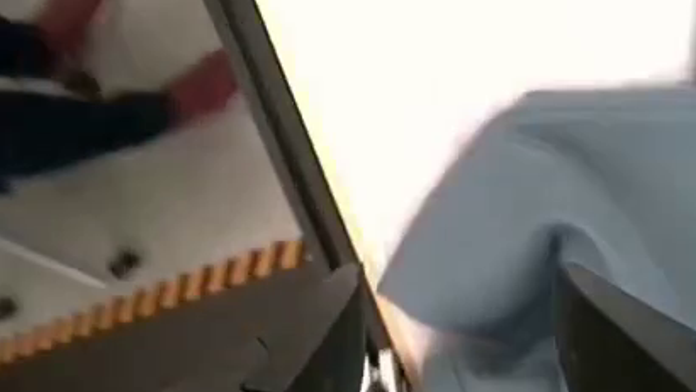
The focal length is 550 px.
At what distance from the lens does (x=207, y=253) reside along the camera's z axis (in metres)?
1.171

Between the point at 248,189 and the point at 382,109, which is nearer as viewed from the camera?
the point at 382,109

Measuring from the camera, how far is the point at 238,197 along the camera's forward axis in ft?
3.668

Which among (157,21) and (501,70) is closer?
(501,70)

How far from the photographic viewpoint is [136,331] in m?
1.254

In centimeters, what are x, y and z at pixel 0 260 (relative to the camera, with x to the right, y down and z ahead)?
(-75.9, 14.2, 128.5)

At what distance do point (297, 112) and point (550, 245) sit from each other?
4.79 inches

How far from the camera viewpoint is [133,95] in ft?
3.242

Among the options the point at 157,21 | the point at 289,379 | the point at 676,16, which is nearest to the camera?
the point at 289,379

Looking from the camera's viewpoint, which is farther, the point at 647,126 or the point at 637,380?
the point at 647,126

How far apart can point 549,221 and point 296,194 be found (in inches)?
4.39

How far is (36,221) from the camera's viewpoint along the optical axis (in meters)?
1.230

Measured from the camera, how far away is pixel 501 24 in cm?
21.2

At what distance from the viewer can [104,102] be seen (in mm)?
917

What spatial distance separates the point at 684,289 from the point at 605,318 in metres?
0.171

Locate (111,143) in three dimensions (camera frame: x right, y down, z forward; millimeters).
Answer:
(-374, -84, 915)

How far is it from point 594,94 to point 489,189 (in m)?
0.056

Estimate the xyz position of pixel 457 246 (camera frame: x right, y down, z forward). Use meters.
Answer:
(0.047, 0.022, 0.230)

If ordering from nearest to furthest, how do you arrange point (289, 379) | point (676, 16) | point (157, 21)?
point (289, 379) < point (676, 16) < point (157, 21)

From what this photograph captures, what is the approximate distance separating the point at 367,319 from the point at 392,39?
0.129 m

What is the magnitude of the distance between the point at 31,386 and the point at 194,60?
894 millimetres

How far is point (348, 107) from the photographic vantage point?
9.35 inches

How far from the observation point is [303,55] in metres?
0.237
